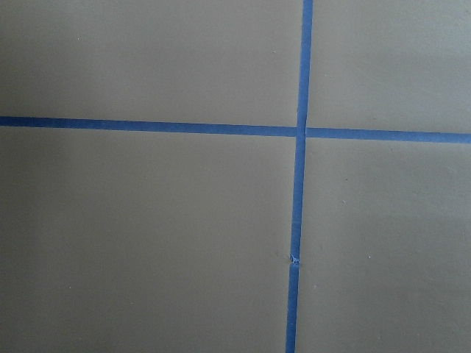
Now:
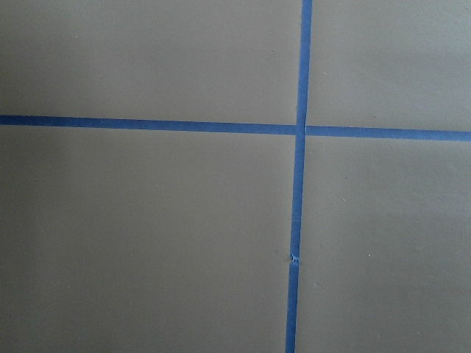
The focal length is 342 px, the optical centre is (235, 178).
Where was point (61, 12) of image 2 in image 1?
[62, 14]
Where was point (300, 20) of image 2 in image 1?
[301, 23]
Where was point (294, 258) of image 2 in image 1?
[294, 259]
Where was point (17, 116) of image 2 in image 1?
[18, 117]
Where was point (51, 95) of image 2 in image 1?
[53, 97]
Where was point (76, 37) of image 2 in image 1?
[78, 38]
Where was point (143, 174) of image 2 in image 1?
[144, 176]
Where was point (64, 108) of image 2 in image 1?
[65, 109]
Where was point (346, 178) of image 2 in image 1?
[346, 180]
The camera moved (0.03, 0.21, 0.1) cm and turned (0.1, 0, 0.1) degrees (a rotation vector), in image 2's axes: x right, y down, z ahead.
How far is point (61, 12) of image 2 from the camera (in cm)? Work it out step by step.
In image 1: (62, 14)
Lens distortion: small
Corrected for the turn = (62, 14) rotated by (-0.1, 0, -0.1) degrees = (62, 15)
Parallax in y = 15 − 12 = 3 px, too small to triangulate
Depth by eye ≈ 34.1 cm
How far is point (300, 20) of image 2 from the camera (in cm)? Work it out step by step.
In image 1: (301, 23)
Lens distortion: small
Corrected for the turn = (301, 23) rotated by (-0.1, 0, -0.1) degrees = (301, 24)
Parallax in y = 24 − 20 = 4 px, too small to triangulate
Depth by eye ≈ 33.7 cm
